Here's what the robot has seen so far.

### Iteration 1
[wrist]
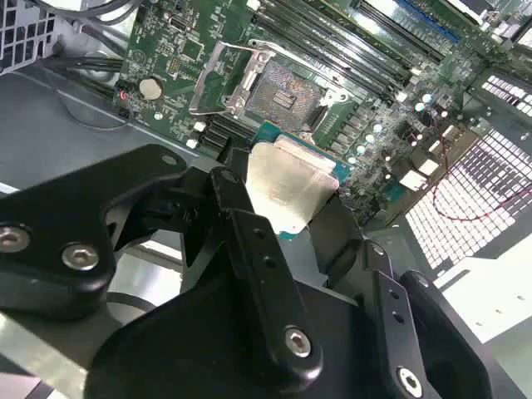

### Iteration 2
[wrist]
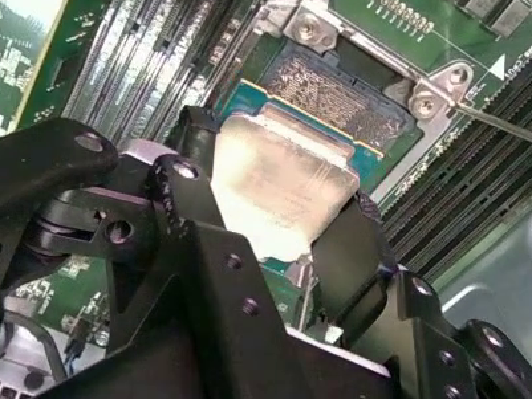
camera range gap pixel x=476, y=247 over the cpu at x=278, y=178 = 0.068 m
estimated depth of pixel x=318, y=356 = 0.088 m
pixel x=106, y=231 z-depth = 0.102 m
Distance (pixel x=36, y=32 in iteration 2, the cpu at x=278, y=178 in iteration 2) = 0.091 m
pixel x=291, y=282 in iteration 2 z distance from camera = 0.224 m
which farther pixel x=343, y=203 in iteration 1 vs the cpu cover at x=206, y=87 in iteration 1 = the cpu cover at x=206, y=87 in iteration 1
